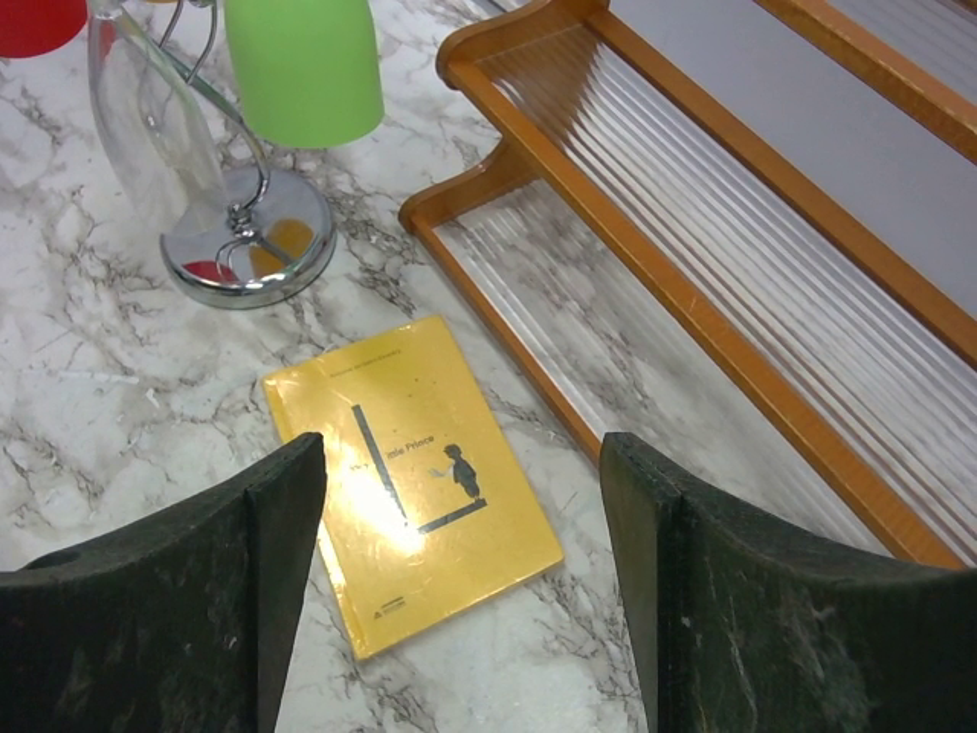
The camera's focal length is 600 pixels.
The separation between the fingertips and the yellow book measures 277 millimeters.
